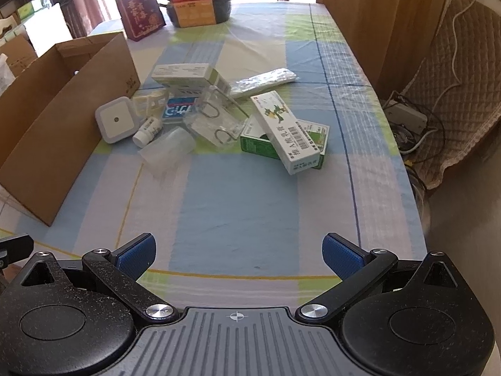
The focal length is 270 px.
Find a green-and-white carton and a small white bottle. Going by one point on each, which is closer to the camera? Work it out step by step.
Green-and-white carton: at (288, 132), depth ≈ 30.9 cm
Small white bottle: at (147, 132), depth ≈ 38.2 cm
Depths: 30.9 < 38.2
Answer: green-and-white carton
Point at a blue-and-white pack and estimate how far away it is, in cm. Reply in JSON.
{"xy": [179, 110], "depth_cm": 39.0}
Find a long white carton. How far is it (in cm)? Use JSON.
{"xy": [186, 72], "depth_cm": 36.9}
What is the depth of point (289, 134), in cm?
30.8
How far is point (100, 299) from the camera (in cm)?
5.7
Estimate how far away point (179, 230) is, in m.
0.311
